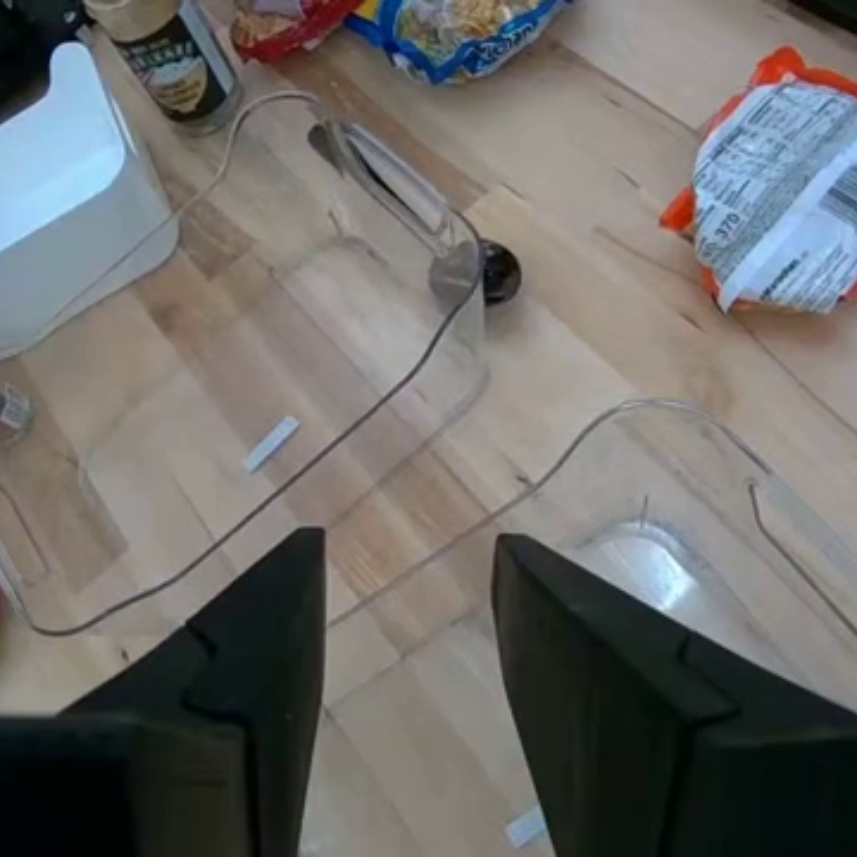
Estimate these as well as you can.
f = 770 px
The end-effector-frame vertical offset from the gripper line to the small food packet at (829, 174) comes out to 4 centimeters up.
The small food packet at (829, 174) is positioned to the gripper's right.
Moving straight along its axis, the tool tip reaches the level of the small food packet at (829, 174) after 28 centimeters.
